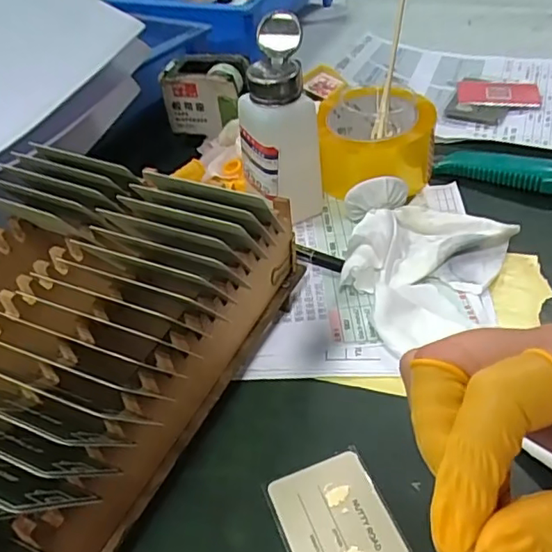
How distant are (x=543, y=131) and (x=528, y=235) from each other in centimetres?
16.4

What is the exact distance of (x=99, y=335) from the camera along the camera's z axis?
351mm

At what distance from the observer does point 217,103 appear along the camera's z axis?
53.9 cm

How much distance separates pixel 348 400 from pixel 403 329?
2.37 inches

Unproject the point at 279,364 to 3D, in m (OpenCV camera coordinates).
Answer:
(0.003, 0.059, 0.366)

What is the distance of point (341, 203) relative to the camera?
1.592 ft

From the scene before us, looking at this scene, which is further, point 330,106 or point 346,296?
point 330,106

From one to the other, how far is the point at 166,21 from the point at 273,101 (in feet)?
0.901

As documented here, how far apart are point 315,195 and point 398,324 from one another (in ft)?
0.561

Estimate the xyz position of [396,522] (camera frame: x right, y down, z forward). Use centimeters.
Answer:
(6.4, 13.0, 28.5)

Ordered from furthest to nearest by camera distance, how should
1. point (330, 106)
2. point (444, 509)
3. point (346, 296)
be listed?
point (330, 106), point (346, 296), point (444, 509)

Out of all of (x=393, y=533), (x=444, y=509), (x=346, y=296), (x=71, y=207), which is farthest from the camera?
(x=346, y=296)

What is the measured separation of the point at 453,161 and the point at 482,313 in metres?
0.192

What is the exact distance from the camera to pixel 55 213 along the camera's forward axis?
37.1cm

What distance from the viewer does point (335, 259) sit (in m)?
0.430

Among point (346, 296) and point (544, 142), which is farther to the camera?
point (544, 142)

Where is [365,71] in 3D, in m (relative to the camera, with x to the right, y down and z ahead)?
(0.097, -0.221, 0.611)

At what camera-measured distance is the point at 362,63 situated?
619 millimetres

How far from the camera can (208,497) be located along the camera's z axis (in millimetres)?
302

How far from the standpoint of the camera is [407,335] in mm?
360

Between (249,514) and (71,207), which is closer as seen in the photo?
(249,514)

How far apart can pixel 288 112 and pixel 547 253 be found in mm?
226

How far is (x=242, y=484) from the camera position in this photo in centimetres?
30.7
